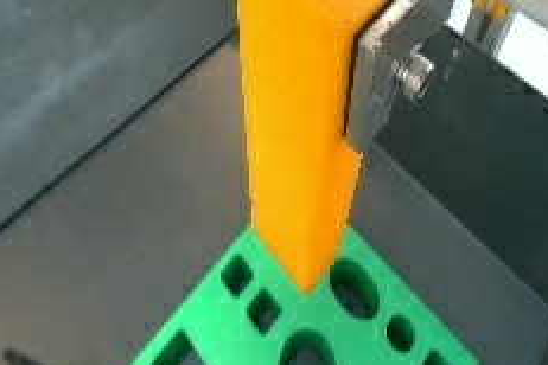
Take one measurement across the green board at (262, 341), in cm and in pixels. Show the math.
Physical size ≈ 28.8 cm
Opposite edges: (150, 341), (459, 341)
Apparent size = 459 − 150 = 309 px
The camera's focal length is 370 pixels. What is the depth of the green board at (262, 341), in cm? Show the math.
Distance = focal length × physical size ÷ apparent size = 370 × 28.8 ÷ 309 = 34.5 cm
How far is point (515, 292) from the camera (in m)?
0.409
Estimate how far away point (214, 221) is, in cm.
45.4
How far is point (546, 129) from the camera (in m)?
0.344
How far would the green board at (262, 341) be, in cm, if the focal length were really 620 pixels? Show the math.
Distance = focal length × physical size ÷ apparent size = 620 × 28.8 ÷ 309 = 57.8 cm
